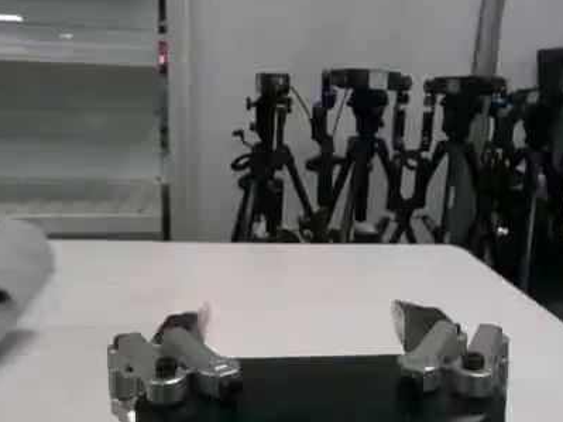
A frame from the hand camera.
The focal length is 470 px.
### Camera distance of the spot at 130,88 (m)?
about 1.366 m

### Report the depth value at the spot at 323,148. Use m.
about 1.212 m

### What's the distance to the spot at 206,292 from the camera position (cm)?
about 54.6 cm

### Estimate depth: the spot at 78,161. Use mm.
about 1394 mm

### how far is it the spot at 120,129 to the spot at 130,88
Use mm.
about 122 mm

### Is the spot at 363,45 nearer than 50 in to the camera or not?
no

